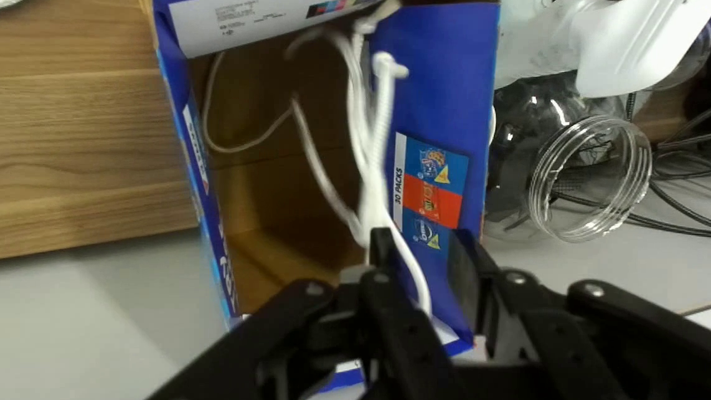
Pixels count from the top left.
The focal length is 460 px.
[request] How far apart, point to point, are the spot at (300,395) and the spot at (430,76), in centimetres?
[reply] 19.2 cm
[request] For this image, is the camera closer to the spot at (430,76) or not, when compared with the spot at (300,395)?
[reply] no
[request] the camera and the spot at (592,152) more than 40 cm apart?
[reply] yes
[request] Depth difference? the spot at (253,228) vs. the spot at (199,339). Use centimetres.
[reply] 11.0 cm
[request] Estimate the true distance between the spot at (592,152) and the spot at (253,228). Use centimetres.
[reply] 39.0 cm
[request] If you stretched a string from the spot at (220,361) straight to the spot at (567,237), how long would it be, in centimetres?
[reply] 42.9 cm
